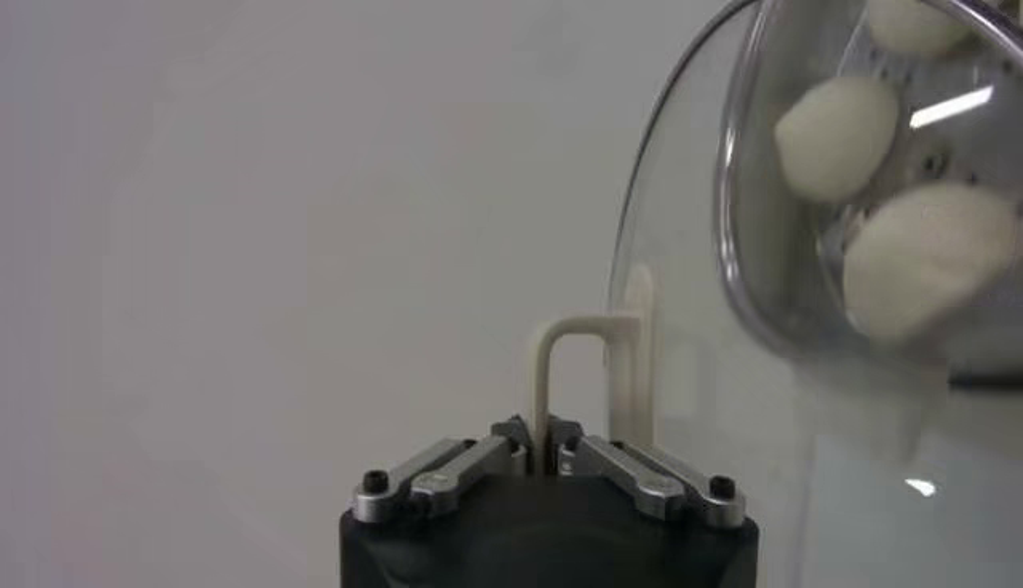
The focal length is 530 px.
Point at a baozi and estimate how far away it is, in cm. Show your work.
Location: (835, 138)
Edges: (801, 98), (875, 172)
Apparent size = √((875 - 801)² + (172 - 98)²) = 105 px
Physical size ≈ 6.4 cm
Depth = focal length · physical size / apparent size = 530 · 6.4 / 105 = 32.3 cm
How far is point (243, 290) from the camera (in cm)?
53.6
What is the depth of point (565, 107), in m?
0.553
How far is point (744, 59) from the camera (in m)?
0.348
